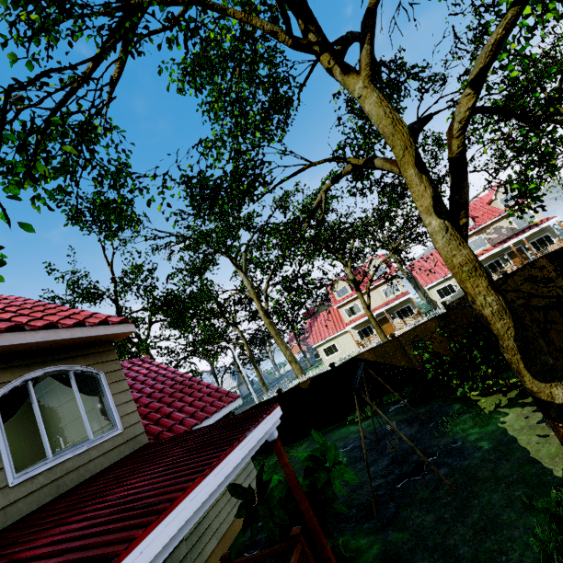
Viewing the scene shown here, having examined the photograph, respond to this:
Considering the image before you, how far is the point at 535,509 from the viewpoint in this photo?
4.67m

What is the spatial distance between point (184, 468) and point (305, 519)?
2765mm

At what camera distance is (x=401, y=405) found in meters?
11.8

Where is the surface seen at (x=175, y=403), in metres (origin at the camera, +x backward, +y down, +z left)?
(-9.54, 3.97, 3.45)

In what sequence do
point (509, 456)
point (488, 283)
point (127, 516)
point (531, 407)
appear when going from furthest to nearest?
point (531, 407)
point (509, 456)
point (488, 283)
point (127, 516)

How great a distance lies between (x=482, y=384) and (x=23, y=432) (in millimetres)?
12509

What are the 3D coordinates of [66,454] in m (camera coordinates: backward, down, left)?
(-5.02, 2.98, 3.68)

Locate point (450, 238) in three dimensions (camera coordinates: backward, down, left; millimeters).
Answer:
(-4137, -596, -2366)

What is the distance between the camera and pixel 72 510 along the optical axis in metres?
3.75

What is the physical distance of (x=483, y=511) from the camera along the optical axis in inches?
202

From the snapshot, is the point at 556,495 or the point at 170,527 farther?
the point at 556,495

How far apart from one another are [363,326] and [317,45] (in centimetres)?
3252

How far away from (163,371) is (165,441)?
6255mm

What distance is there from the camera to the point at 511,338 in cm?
389

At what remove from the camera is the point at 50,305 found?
24.9ft

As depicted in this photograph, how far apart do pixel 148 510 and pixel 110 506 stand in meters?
0.92

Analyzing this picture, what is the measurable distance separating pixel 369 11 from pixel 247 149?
3167mm

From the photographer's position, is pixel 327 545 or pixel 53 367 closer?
pixel 327 545

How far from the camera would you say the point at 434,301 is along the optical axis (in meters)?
34.5

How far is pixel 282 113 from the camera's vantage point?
8926 millimetres

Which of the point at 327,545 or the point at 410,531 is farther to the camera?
the point at 410,531

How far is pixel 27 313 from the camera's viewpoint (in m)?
6.21

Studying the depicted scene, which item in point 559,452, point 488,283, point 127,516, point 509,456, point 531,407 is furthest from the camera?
point 531,407
